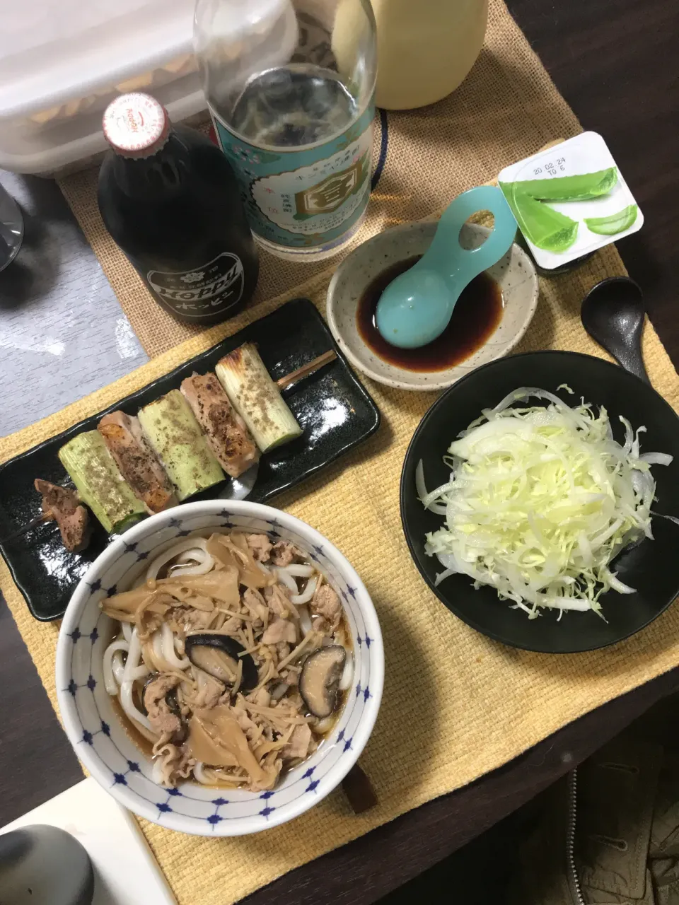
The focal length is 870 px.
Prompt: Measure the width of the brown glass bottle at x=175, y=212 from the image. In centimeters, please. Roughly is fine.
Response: The brown glass bottle at x=175, y=212: about 6 centimeters.

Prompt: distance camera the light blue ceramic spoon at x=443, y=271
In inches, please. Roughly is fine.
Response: 20 inches from the camera.

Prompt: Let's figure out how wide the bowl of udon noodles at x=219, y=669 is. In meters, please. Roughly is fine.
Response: 0.16 meters

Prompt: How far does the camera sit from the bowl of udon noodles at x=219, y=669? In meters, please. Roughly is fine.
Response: Around 0.43 meters.

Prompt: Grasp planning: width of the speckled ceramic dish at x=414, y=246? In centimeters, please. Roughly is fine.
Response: Looks like 12 centimeters.

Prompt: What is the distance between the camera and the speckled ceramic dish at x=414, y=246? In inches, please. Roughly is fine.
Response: It's about 20 inches away.

